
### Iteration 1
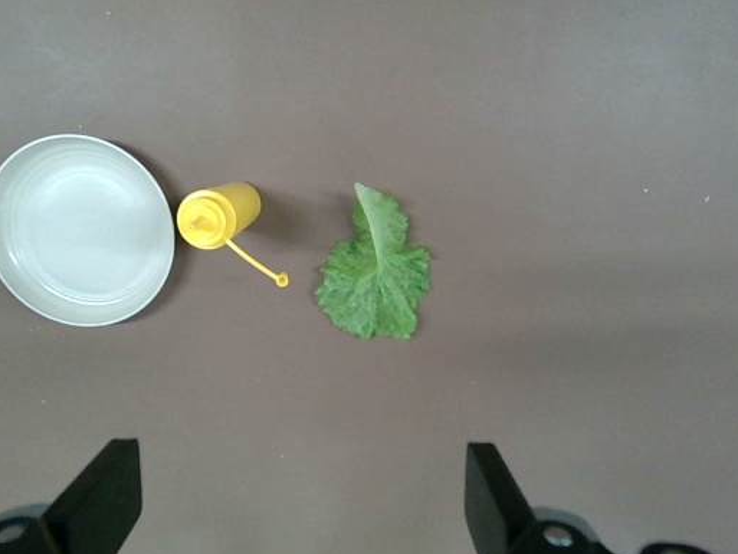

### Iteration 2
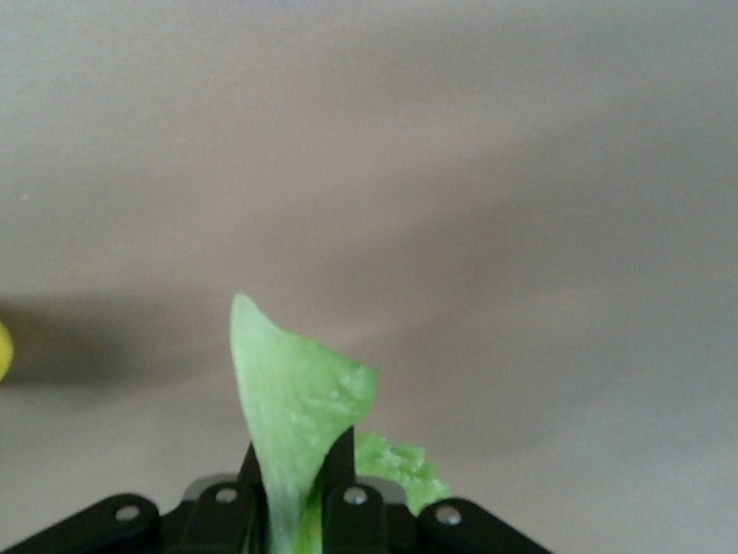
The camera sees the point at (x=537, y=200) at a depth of 0.247 m.
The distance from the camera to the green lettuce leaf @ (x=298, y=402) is 0.144 m.
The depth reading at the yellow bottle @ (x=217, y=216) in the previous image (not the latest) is 0.422 m.
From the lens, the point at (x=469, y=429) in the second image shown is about 0.295 m away.
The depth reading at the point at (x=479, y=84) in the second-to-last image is 0.546 m.
